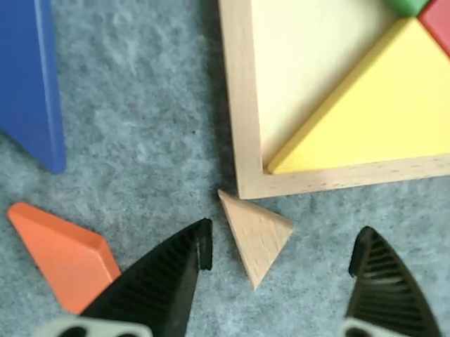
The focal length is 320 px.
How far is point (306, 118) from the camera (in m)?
0.117
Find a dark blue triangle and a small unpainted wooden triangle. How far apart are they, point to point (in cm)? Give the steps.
Dark blue triangle: at (28, 77), depth ≈ 9.7 cm
Small unpainted wooden triangle: at (256, 235), depth ≈ 12.7 cm
Difference across the image ≈ 9.0 cm
Depth difference = 12.7 - 9.7 = 3.0 cm
Straight-line distance = sqrt(difference across the image^2 + depth difference^2) = sqrt(9.0^2 + 3.0^2) = 9.5 cm
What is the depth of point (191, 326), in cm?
15.1
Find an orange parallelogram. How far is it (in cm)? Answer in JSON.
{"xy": [63, 246], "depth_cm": 11.7}
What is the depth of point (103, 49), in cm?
10.4
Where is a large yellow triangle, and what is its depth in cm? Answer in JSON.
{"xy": [366, 105], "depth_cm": 11.1}
